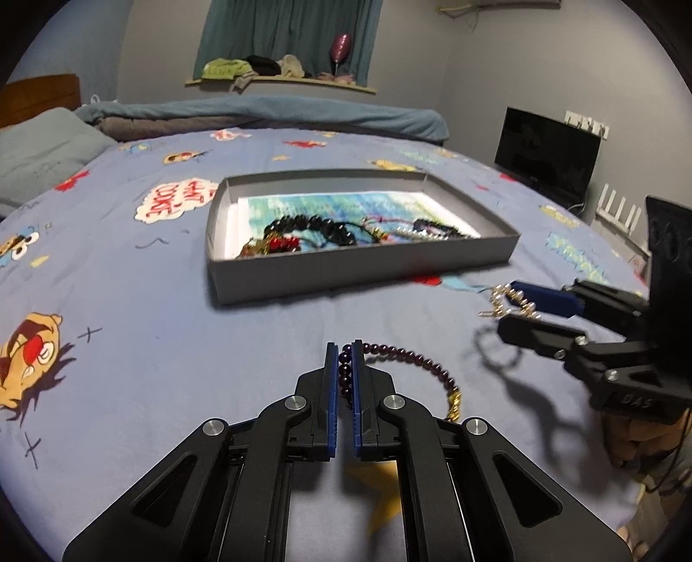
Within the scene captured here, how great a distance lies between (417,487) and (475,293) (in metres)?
0.184

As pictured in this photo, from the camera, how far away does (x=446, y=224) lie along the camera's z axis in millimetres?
310

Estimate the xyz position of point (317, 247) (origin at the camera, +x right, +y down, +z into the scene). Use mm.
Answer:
(-25, -33, 228)

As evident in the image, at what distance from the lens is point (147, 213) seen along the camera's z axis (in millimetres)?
246

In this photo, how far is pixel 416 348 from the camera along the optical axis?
15.1 cm

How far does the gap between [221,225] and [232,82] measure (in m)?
2.153

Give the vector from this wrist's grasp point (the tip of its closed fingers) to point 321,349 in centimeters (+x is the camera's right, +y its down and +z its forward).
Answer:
(-1.4, 0.0, 1.5)

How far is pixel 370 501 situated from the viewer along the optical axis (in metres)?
0.082

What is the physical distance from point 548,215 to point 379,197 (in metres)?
0.456

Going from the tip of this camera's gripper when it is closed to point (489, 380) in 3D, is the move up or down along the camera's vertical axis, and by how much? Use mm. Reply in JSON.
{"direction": "down", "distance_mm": 21}

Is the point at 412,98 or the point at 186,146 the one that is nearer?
the point at 186,146

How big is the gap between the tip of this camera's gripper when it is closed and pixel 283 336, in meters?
0.042

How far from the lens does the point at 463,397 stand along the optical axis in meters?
0.126

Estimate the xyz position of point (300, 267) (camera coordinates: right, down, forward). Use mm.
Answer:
(-30, -12, 169)

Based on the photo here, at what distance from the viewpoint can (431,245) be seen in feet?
0.645

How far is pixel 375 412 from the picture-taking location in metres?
0.077

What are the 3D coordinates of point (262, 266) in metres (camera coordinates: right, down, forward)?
(-0.052, -0.012, 0.158)

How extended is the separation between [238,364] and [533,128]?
6.052 feet

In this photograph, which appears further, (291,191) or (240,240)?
(291,191)

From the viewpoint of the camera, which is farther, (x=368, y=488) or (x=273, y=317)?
(x=273, y=317)

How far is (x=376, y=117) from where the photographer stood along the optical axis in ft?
3.375

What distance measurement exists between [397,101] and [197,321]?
260.1 cm

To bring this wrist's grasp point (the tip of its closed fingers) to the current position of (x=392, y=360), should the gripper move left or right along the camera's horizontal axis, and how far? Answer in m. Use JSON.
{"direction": "right", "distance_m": 0.025}

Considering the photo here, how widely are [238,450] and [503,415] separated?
5.19 inches

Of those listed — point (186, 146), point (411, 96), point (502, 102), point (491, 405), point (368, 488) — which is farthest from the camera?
point (411, 96)

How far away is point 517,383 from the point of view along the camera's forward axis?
0.435 feet

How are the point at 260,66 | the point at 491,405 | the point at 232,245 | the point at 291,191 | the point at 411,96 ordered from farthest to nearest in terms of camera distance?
1. the point at 411,96
2. the point at 260,66
3. the point at 291,191
4. the point at 232,245
5. the point at 491,405
